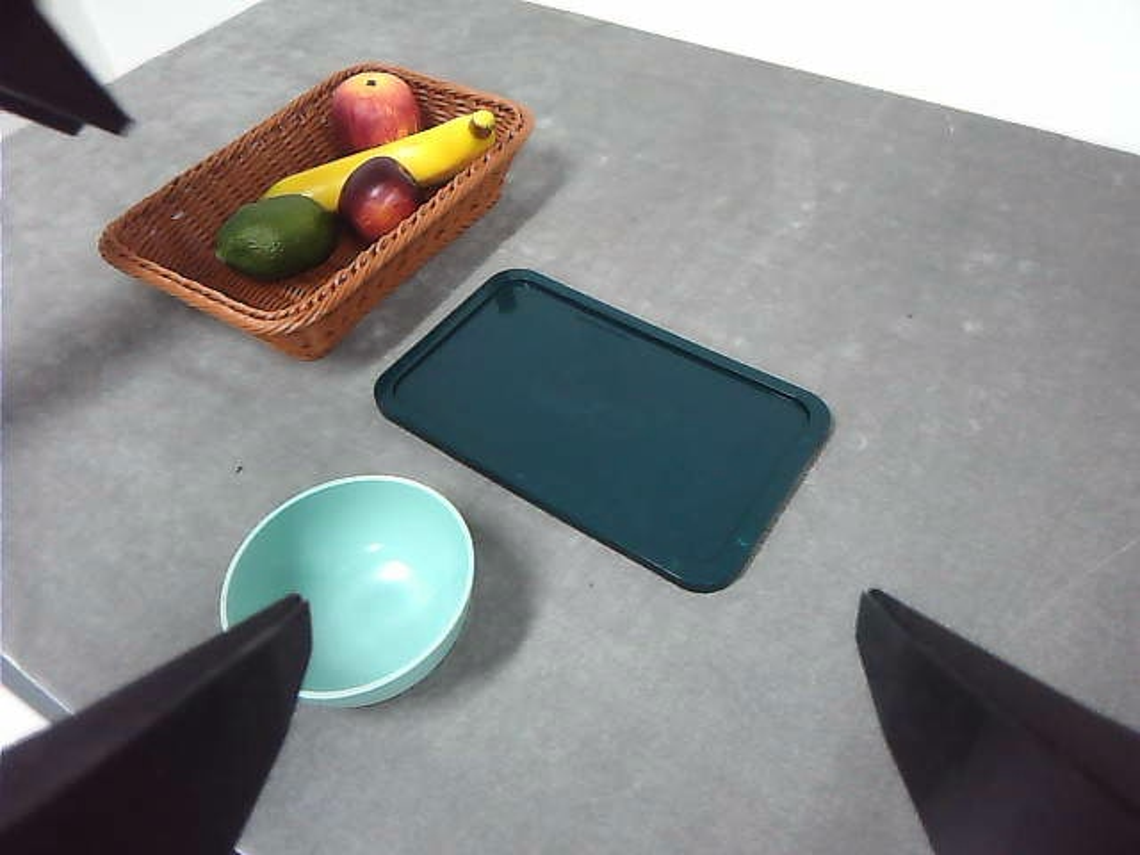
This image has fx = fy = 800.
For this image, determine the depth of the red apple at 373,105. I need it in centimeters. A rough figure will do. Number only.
66
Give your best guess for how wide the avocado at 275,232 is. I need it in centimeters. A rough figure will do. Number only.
6
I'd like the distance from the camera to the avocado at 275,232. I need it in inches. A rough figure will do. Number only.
23
